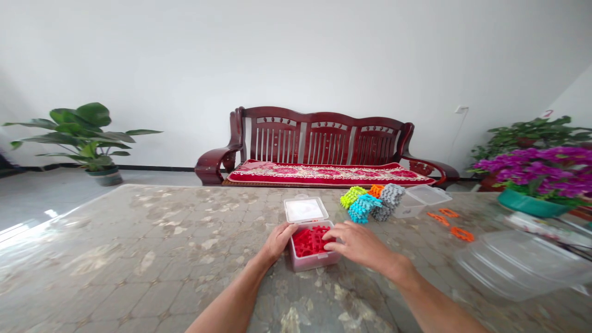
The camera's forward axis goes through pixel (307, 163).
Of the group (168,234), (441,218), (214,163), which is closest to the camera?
(168,234)

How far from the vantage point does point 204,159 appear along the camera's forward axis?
2.868 feet

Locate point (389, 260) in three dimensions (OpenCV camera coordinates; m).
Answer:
(0.135, 0.212, 0.241)

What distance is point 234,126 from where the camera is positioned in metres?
1.247

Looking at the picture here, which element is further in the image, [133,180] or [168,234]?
[133,180]

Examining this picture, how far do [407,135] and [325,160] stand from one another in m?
0.894

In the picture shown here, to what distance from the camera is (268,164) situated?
1.323 metres

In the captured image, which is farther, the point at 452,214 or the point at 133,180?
the point at 133,180

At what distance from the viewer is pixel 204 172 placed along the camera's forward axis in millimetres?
851

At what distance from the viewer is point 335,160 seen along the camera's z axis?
1.482m

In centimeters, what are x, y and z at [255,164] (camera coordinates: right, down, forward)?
(-44.2, 0.3, 125.0)

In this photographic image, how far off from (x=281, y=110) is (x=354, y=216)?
1.257m

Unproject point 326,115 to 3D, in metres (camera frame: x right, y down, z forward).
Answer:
(0.180, -0.616, 1.367)

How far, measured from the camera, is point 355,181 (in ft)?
3.455

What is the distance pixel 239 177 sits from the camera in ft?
3.144

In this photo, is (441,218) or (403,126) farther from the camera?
(403,126)

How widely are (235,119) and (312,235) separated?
1286mm

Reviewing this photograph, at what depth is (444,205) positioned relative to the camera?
25.80 inches

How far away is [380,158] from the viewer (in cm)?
157.6

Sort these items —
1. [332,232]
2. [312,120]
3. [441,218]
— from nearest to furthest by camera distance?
[332,232] < [441,218] < [312,120]

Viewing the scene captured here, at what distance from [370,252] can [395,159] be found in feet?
5.255

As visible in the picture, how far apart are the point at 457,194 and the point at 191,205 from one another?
128.1 centimetres

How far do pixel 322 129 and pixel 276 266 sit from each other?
4.297 feet
